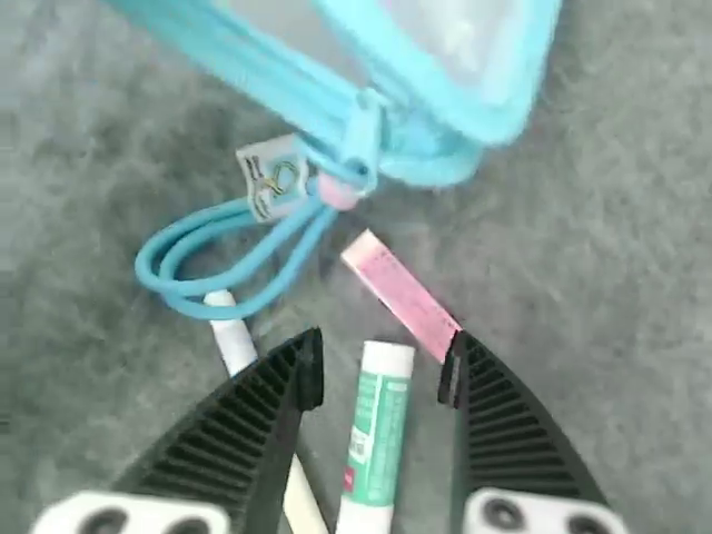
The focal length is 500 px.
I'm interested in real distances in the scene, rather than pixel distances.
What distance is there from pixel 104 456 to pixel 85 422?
1.5 centimetres

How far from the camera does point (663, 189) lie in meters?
0.22

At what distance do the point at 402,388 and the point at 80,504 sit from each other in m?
0.13

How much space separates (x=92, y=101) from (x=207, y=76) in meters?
0.05

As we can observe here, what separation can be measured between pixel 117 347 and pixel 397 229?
0.398 ft

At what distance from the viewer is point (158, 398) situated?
19.7cm

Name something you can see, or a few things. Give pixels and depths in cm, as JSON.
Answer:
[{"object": "green-and-white glue stick", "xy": [373, 439], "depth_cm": 18.9}, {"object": "pink label", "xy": [401, 292], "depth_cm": 20.3}]

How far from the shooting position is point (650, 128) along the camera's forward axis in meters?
0.23

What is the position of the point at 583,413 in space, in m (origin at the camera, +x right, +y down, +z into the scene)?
(0.090, 0.061, 0.210)

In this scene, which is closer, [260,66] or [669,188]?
[260,66]

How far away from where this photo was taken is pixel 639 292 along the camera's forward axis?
0.22 m

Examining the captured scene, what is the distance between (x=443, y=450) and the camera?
0.668ft

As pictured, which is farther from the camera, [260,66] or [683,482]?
[683,482]

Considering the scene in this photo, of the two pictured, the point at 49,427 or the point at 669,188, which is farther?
the point at 669,188

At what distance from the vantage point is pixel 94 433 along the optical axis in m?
0.19

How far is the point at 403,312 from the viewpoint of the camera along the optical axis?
20.2 cm

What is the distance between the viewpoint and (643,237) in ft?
0.72

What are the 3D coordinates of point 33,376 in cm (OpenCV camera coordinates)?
(-12.8, 4.2, 19.4)
